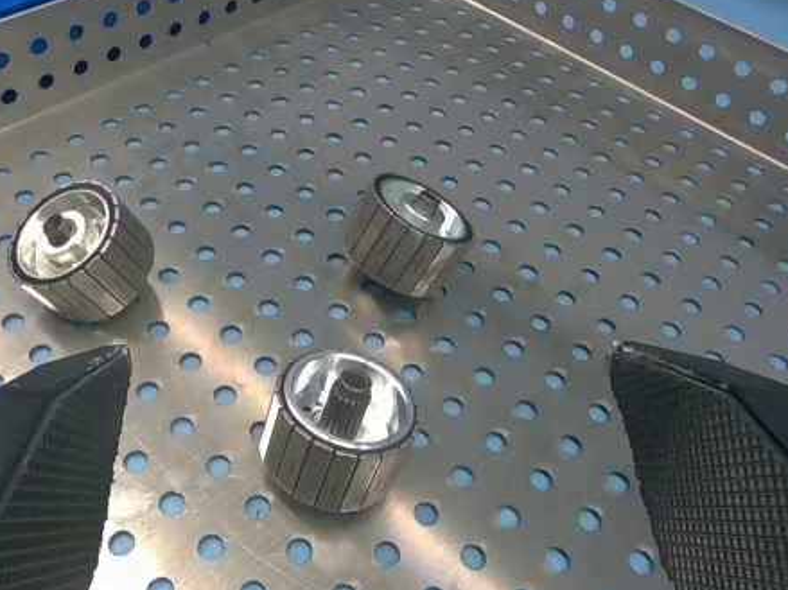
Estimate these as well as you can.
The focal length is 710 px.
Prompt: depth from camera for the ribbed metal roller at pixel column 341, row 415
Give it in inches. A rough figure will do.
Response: 7

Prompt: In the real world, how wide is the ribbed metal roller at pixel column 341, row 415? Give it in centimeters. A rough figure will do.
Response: 3

